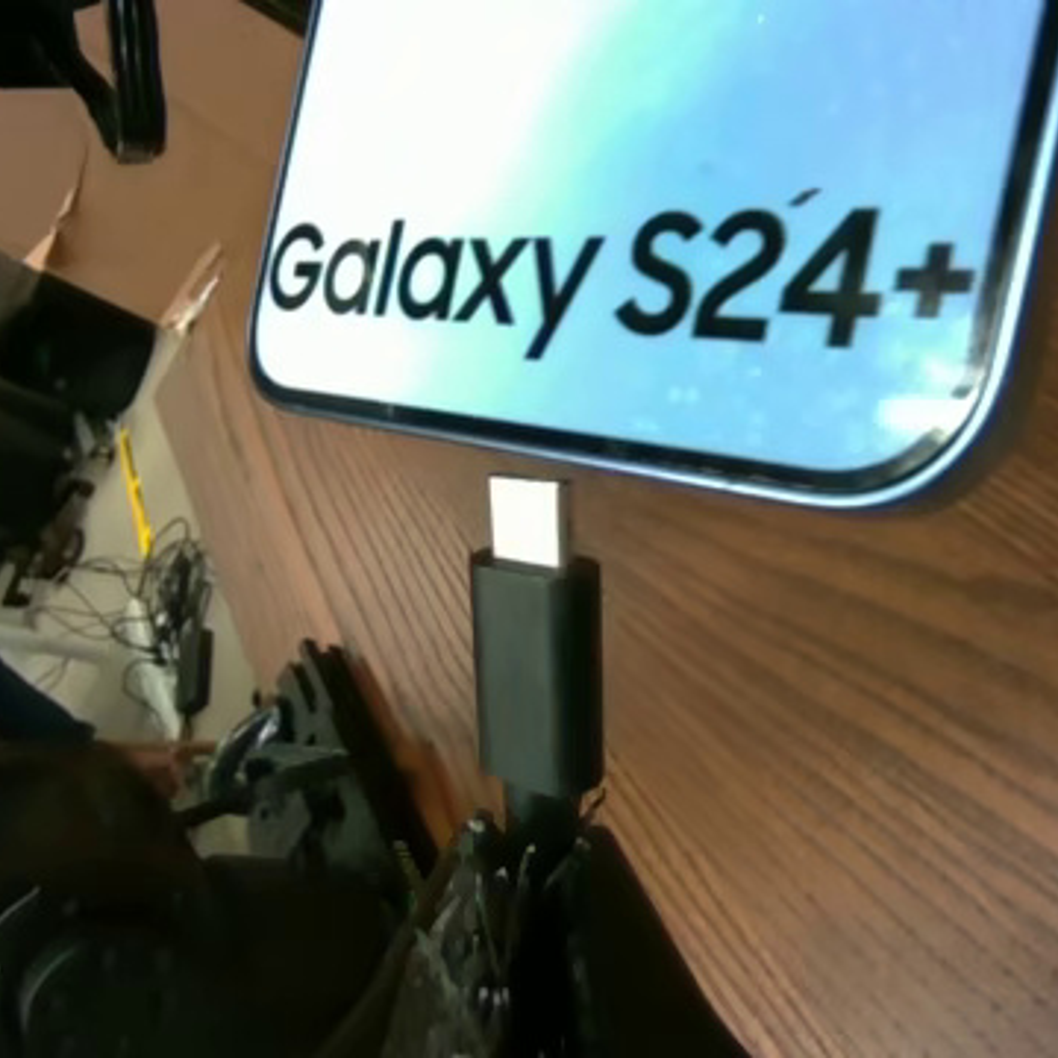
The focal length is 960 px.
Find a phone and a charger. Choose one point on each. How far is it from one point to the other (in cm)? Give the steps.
Phone: pixel (656, 207), depth ≈ 6.7 cm
Charger: pixel (539, 662), depth ≈ 8.8 cm
Gap across the image ≈ 3.6 cm
Depth gap = 8.8 - 6.7 = 2.1 cm
Distance = √(gap across the image² + depth gap²) = √(3.6² + 2.1²) = 4.2 cm
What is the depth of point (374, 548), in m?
0.449
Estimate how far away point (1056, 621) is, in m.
0.226
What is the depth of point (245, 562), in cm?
54.2
